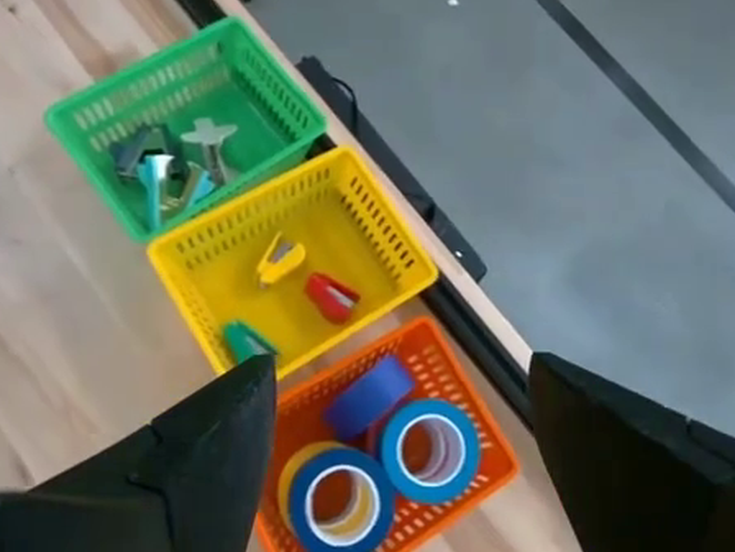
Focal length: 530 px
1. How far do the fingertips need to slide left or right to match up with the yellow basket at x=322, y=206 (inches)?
Left: 1.6 inches
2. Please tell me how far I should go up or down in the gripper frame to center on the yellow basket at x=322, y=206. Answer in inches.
Down: 1.3 inches
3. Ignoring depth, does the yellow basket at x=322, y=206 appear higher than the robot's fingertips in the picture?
Yes
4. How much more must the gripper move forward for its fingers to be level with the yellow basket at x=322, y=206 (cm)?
Around 30.6 centimetres
